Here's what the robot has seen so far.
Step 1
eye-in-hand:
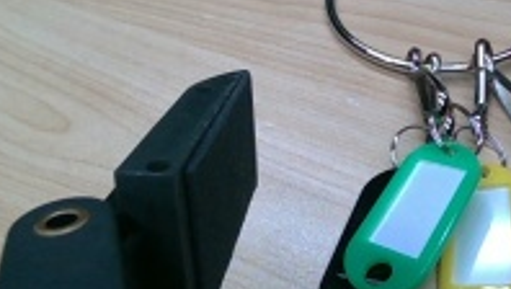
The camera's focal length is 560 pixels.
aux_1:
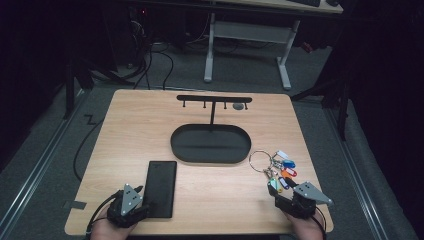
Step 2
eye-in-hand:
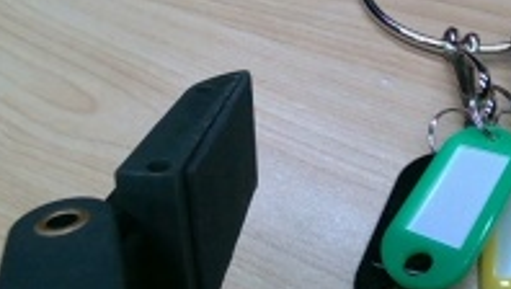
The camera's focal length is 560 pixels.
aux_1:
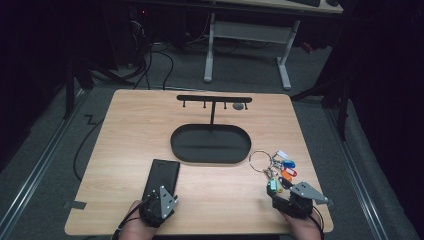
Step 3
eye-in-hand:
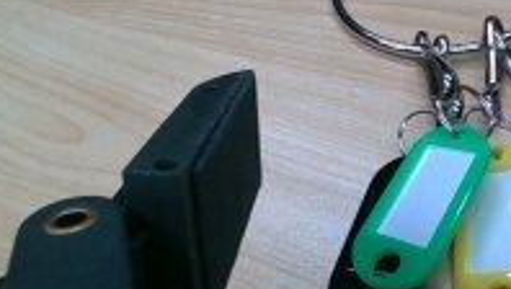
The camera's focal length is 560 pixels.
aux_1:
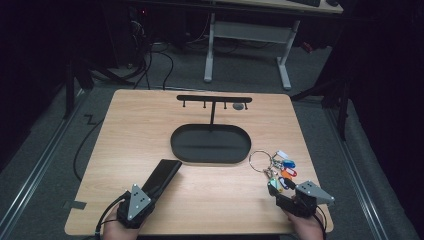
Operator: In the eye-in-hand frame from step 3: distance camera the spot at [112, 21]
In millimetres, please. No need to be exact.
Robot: Close to 221 mm.
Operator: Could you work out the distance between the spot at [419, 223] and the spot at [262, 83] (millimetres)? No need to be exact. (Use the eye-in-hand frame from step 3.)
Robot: Roughly 76 mm in a straight line.
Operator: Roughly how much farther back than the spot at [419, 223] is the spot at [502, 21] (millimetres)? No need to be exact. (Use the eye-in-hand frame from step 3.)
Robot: About 50 mm further away.
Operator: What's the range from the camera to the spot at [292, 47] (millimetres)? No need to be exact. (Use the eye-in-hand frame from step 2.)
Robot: Looks like 180 mm.
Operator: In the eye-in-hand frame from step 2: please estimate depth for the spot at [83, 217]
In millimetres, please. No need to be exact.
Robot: 73 mm or so.
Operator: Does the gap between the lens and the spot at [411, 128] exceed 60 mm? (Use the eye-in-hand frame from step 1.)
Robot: Yep.
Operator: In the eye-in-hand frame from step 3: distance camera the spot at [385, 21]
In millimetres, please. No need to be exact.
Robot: Close to 187 mm.
